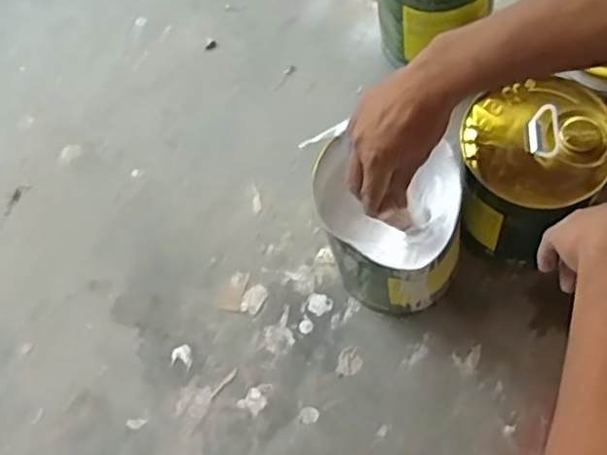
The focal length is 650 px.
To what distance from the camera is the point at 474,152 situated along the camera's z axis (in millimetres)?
663

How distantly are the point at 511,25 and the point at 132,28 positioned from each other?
0.756m

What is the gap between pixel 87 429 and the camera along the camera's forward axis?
0.845 meters

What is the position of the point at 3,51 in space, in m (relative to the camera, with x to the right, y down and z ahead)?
(-0.464, -0.279, 1.092)

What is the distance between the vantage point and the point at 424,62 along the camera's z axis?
535 millimetres

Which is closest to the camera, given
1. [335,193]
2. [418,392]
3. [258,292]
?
[335,193]

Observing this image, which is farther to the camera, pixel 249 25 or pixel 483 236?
pixel 249 25

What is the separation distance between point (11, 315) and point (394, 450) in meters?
0.535

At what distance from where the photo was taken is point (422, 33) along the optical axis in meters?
0.847

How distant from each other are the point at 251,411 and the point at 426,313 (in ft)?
0.812

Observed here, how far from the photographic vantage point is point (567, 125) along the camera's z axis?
664 mm

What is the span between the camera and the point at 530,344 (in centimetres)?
78.4

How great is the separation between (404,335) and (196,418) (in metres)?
0.274

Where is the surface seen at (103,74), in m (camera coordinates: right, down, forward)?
(-0.303, -0.238, 1.052)

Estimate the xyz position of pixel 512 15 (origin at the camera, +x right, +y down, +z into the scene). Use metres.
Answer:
(0.158, -0.162, 0.470)

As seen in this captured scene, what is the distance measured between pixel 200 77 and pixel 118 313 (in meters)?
0.370

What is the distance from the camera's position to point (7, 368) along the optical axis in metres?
0.895

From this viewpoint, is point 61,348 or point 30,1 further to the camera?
point 30,1

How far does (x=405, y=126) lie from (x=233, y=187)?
1.423ft

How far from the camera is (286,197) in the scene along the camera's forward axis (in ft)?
3.006

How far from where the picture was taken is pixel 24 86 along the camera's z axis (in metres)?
1.065

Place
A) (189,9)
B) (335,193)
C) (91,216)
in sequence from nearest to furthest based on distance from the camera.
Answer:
(335,193)
(91,216)
(189,9)
